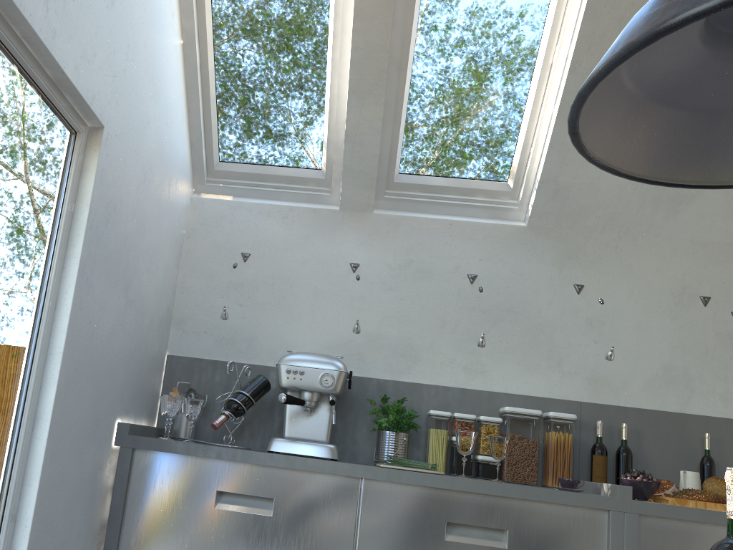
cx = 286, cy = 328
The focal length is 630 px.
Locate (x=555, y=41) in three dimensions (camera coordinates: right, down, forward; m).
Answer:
(1.23, -1.31, 2.87)

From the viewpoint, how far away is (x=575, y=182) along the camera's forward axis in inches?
122

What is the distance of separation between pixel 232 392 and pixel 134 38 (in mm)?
1544

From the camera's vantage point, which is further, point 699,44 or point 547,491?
point 547,491

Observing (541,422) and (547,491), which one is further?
(541,422)

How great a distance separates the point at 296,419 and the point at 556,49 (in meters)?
2.09

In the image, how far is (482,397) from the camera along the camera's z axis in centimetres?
309

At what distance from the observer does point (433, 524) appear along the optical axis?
2.49 meters

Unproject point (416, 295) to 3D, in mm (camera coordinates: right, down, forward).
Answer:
(658, -171, 3232)

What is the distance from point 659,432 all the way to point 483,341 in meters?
1.00

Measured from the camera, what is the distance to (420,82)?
308 centimetres

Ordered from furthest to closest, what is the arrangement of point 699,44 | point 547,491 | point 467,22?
point 467,22 > point 547,491 > point 699,44

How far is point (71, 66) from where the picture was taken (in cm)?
197

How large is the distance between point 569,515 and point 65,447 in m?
1.92

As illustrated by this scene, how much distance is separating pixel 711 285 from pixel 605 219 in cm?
61

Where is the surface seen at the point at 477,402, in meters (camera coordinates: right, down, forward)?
(0.93, 0.37, 3.09)

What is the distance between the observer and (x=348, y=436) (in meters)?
3.11

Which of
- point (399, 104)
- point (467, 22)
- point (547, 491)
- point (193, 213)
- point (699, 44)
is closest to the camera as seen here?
point (699, 44)

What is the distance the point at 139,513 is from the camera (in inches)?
102

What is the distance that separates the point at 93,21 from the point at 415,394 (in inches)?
83.6

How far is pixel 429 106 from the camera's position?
10.3 feet

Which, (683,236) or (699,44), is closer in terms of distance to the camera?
(699,44)

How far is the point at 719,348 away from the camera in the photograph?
10.0 feet
